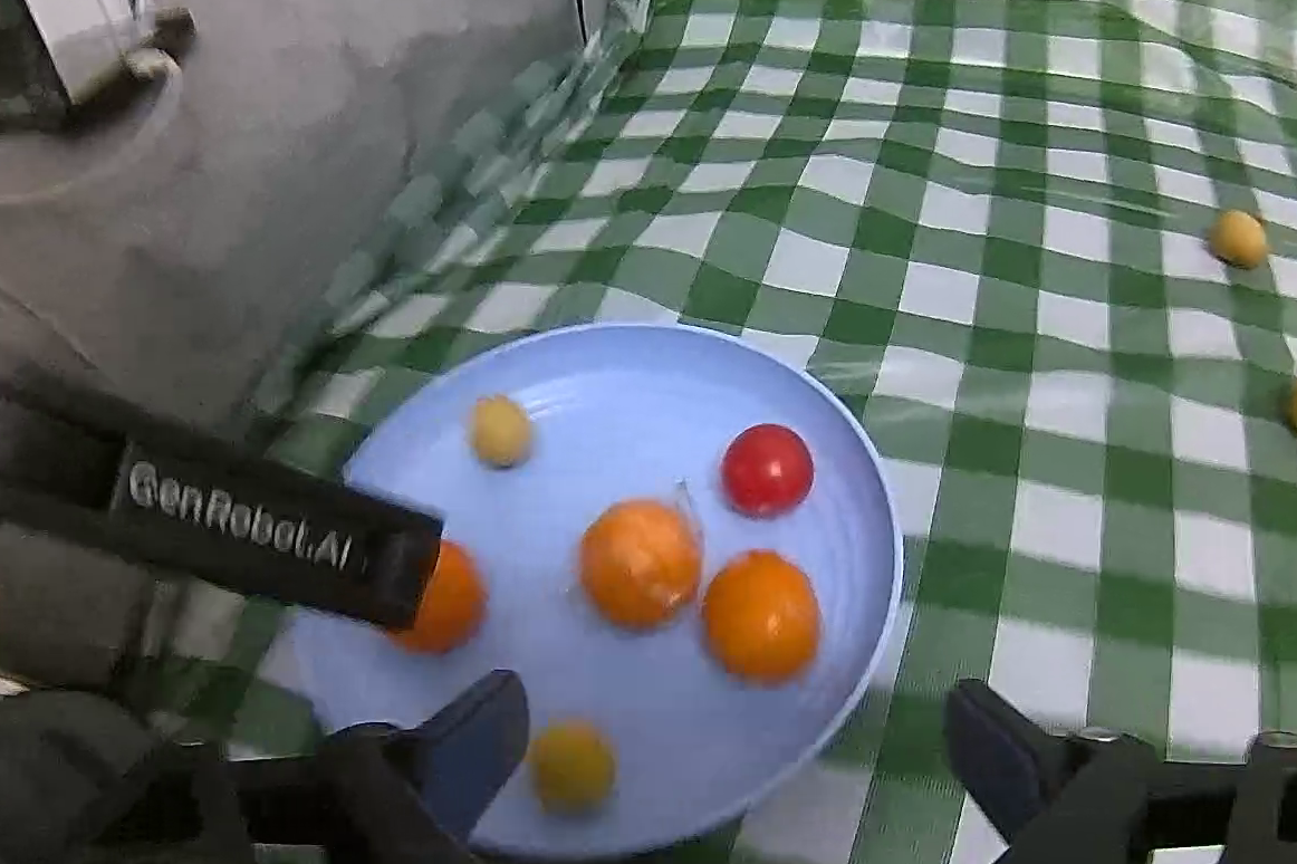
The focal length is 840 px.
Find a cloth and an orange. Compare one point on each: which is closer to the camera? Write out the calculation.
Cloth: pixel (926, 120), depth ~ 43.0 cm
Orange: pixel (759, 613), depth ~ 23.6 cm
Comparison: 23.6 < 43.0
Closer: orange
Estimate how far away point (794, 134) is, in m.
0.426
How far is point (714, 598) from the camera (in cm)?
24.6
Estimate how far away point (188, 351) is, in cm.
28.2
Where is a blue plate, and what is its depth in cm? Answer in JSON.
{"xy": [630, 406], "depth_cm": 31.2}
